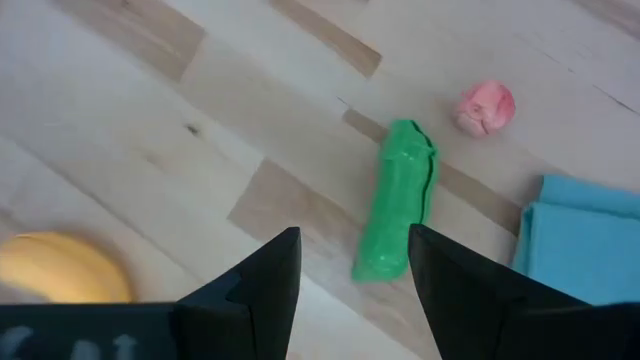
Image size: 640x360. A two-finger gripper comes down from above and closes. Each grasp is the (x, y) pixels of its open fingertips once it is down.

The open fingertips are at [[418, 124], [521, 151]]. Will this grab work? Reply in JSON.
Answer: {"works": false, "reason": "slips"}

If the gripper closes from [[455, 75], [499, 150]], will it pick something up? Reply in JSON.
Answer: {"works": true}

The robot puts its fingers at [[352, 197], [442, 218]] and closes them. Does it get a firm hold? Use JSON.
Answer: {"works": true}

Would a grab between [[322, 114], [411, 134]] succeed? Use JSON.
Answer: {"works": false, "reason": "finger_hits_object"}

